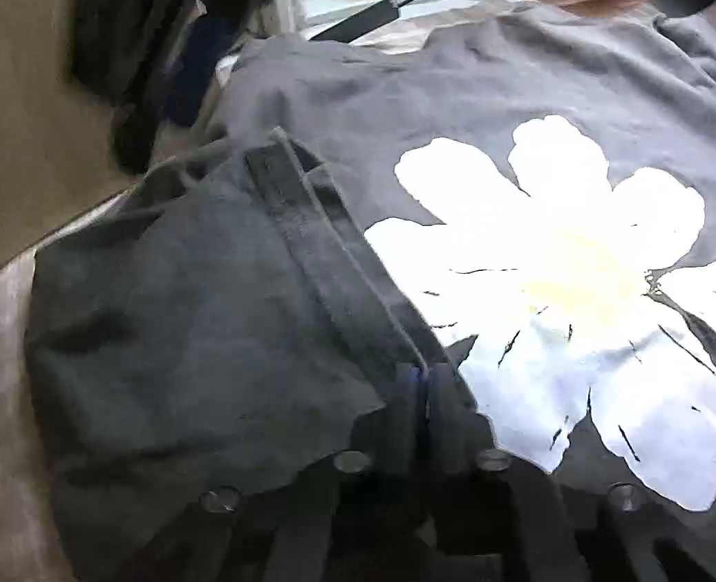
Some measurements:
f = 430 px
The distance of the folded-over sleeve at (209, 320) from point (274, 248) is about 3.8 cm.
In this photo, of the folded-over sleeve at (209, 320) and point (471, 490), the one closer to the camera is point (471, 490).
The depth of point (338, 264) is 15.7 cm.
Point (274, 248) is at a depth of 16.8 cm.
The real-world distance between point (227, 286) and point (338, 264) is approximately 4.5 cm.
